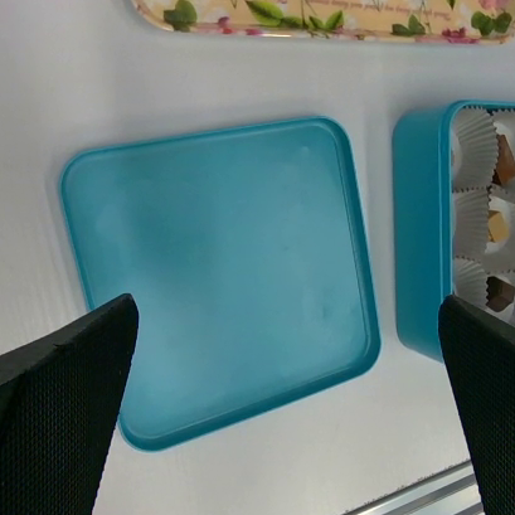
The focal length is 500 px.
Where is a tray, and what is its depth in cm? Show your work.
Position in the image: (231, 231)
Edge pixels: (199, 135), (246, 417)
Size in the image = √((246 - 199)² + (417 - 135)²) = 286 px
Actual size ≈ 18.7 cm
Depth = focal length · actual size / size in the image = 500 · 18.7 / 286 = 32.7 cm
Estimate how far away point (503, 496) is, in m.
0.11
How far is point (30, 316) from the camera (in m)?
0.28
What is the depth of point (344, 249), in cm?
35.4
